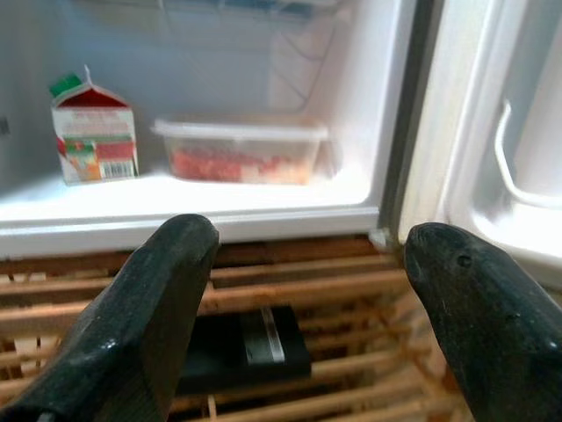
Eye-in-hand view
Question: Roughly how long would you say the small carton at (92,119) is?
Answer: 3.8 inches

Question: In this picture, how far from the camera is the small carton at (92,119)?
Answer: 13.2 inches

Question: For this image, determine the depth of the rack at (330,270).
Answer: 12.5 inches

